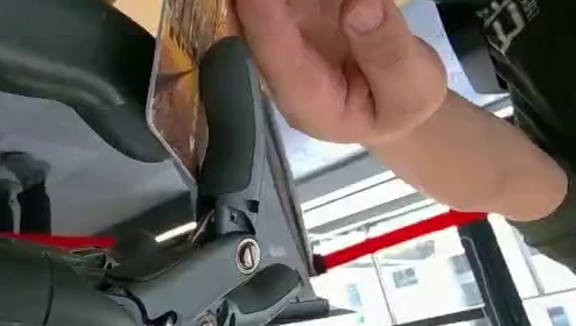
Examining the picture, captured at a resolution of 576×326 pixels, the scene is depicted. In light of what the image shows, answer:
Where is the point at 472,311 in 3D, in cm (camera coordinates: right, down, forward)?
(111.3, 91.5, 333.0)

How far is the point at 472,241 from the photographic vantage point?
322.4 cm

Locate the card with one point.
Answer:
(189,19)

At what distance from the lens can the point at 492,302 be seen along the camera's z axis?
309.5 cm

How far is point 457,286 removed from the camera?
3.46 m

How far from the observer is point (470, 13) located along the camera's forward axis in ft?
2.81

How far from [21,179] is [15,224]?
0.767ft

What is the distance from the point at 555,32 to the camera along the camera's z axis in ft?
2.23

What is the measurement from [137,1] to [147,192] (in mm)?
2801

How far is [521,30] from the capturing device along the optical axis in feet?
2.40

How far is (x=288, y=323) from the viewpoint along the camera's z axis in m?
1.19

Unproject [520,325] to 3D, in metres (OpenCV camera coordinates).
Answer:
(1.273, 0.907, 3.053)

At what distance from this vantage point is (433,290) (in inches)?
139.20
